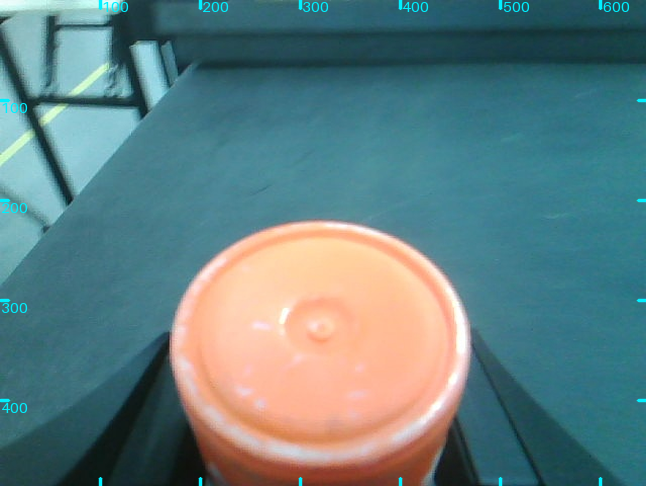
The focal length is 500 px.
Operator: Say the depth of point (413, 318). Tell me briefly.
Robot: I'd estimate 8.7 centimeters.
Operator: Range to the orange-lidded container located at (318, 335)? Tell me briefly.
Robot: The orange-lidded container located at (318, 335) sits about 8.5 centimeters away.
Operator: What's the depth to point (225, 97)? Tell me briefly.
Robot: Maybe 63.2 centimeters.
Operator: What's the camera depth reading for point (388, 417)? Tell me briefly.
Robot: I'd estimate 7.5 centimeters.
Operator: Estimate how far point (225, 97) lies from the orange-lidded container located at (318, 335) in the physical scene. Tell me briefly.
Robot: That's roughly 58.4 centimeters.
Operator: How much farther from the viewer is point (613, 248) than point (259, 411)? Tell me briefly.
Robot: 29.5 centimeters behind.
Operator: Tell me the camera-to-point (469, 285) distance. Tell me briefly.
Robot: Somewhere near 35.3 centimeters.
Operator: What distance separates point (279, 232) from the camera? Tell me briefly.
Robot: Estimated at 10.2 centimeters.
